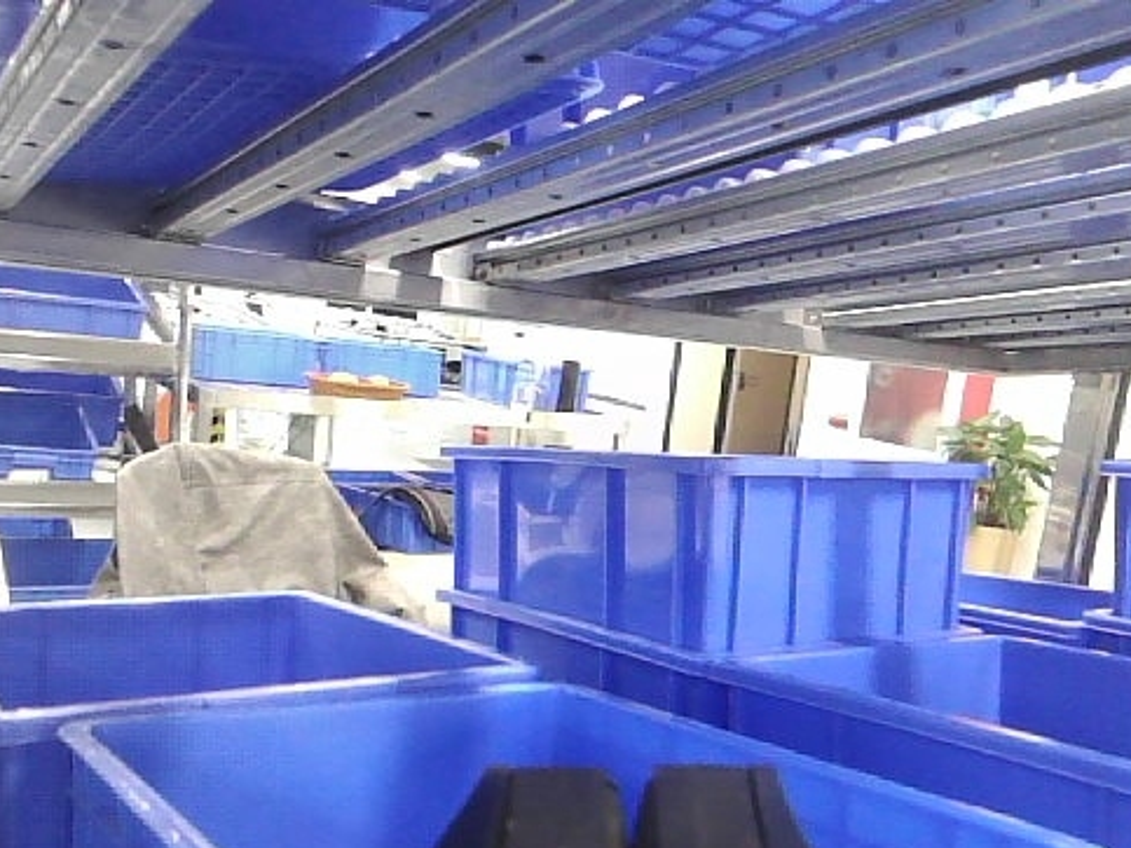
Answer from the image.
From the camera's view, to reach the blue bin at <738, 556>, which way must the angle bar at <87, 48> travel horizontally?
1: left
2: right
2
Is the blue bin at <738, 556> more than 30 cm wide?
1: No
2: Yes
1
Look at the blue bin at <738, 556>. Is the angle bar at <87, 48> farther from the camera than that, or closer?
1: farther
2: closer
2
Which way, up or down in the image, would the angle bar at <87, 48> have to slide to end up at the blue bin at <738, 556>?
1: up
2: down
2
